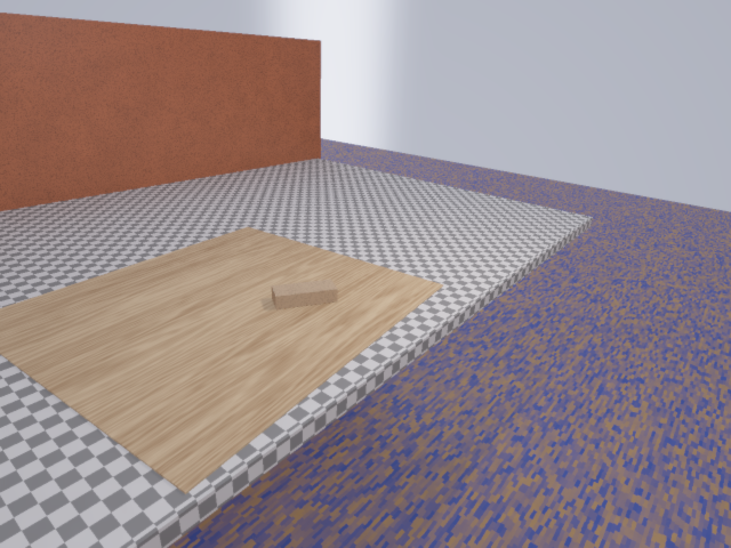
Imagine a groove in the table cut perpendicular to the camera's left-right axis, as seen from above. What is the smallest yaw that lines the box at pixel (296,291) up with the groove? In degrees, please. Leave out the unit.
69
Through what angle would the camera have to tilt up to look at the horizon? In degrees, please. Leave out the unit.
24
